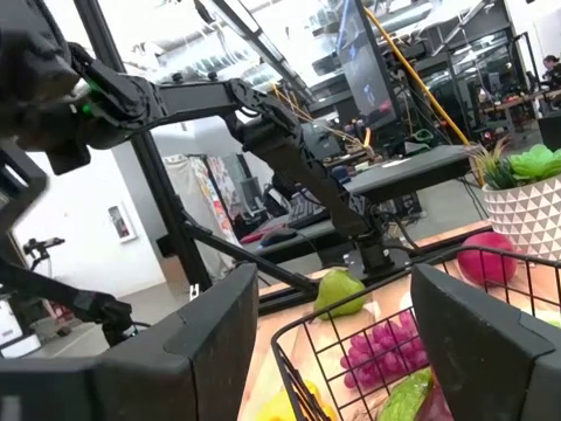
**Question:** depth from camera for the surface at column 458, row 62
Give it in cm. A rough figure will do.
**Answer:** 481 centimetres.

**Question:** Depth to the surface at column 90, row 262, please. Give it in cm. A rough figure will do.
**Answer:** That's 430 centimetres.

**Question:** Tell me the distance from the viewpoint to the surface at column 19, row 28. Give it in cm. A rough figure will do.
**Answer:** The surface at column 19, row 28 sits about 24 centimetres away.

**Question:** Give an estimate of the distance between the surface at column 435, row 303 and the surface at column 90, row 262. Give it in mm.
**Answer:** About 4756 millimetres, straight-line.

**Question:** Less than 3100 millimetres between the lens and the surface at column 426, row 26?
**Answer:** No.

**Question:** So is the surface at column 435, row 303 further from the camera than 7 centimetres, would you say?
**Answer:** Yes.

